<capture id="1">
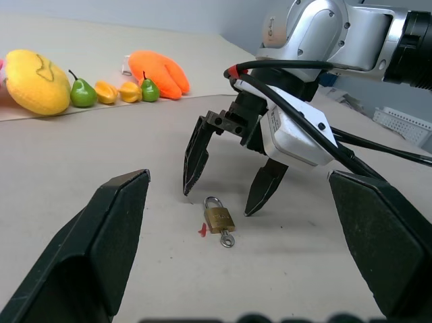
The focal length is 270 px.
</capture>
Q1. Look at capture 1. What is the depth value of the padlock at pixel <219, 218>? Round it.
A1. 0.25 m.

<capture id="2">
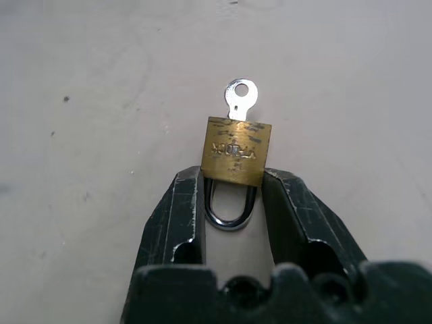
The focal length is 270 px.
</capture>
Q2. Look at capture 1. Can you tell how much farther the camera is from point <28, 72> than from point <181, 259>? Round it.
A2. 0.09 m.

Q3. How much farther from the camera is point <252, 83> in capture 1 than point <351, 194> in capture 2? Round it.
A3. 0.09 m.

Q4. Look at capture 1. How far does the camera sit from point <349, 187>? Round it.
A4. 0.09 m.

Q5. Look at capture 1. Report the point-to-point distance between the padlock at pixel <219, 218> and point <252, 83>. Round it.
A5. 0.12 m.

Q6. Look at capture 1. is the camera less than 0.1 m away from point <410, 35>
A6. No.

